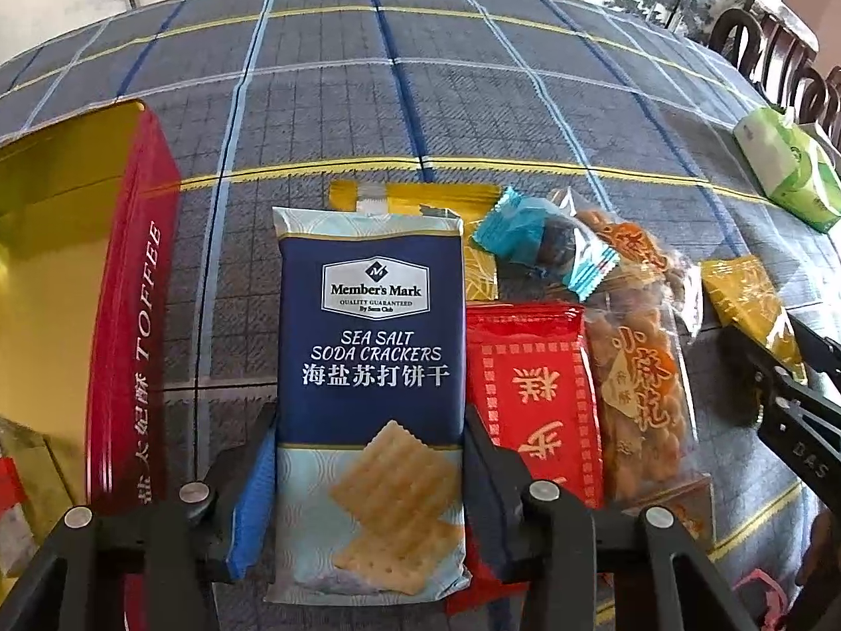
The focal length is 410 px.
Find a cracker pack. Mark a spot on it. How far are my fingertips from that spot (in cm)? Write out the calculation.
Where the fingertips would meet: at (369, 415), depth ≈ 13.1 cm
Cracker pack: at (370, 515), depth ≈ 9.4 cm
Ahead = object depth - fingertip depth = 9.4 - 13.1 = -3.7 cm
Right of the fingertips ≈ 0.0 cm
Down from the fingertips ≈ 1.7 cm
Distance = √(ahead² + right² + down²) = √((-3.7)² + 0.0² + 1.7²) = 4.1 cm
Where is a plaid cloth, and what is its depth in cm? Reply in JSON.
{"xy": [277, 89], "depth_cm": 22.5}
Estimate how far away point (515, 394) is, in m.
0.125
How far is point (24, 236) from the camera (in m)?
0.170
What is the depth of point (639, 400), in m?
0.122
